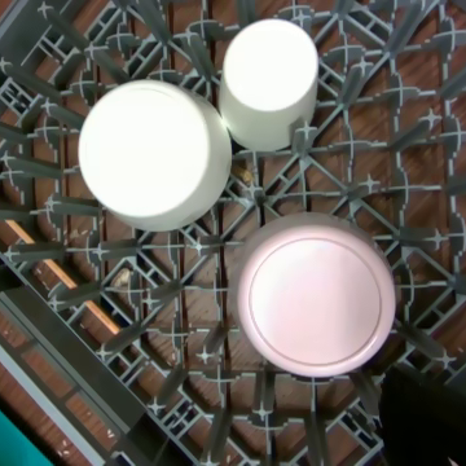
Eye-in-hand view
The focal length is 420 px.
Toward the cup @ [154, 143], how far does the grey rack @ [137, 373] need to go in each camera direction: left/right, up/down, forward/back?
Answer: Right: 0.8 inches, up: 7.6 inches and back: 3.5 inches.
Is the cup skinnier than 2 inches? Write 1 for yes and 0 for no.
Answer: 0
